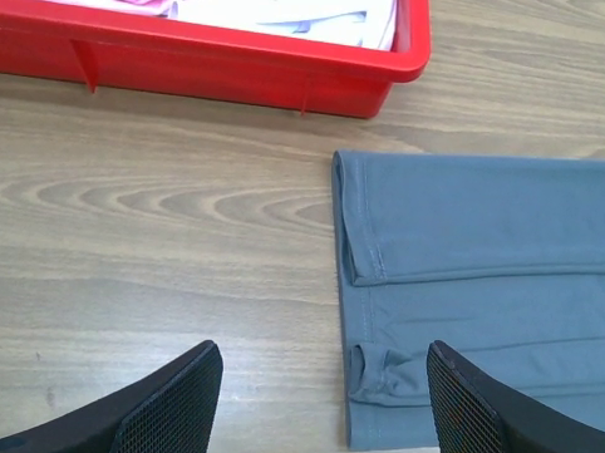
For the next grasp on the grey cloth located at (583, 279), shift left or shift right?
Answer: right
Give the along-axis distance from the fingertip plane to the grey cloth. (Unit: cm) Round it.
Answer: 17 cm
